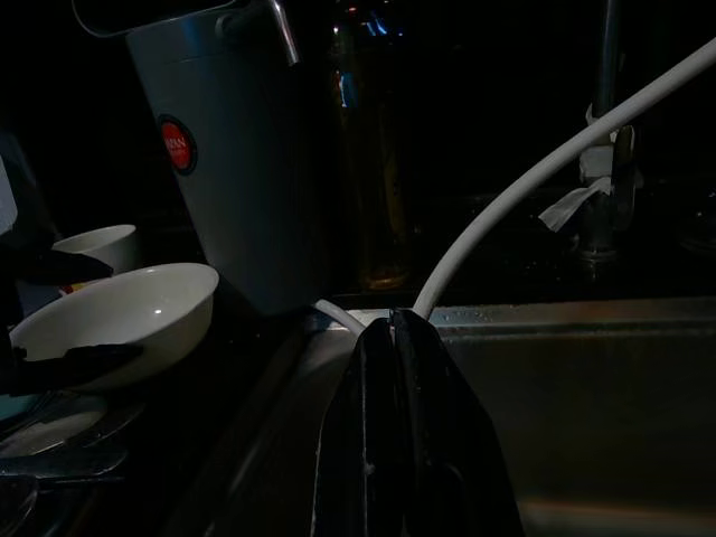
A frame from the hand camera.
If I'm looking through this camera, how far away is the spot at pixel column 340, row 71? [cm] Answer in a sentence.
Judging by eye, the spot at pixel column 340, row 71 is 35.9cm from the camera.
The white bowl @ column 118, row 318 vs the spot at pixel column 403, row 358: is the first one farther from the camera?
yes
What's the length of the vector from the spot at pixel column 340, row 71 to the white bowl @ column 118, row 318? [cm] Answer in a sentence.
The distance from the spot at pixel column 340, row 71 to the white bowl @ column 118, row 318 is 27.4cm.
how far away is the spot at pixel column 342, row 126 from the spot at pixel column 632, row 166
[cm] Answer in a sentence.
Measured in 3D, the distance from the spot at pixel column 632, row 166 to the spot at pixel column 342, row 126 is 22.0cm.
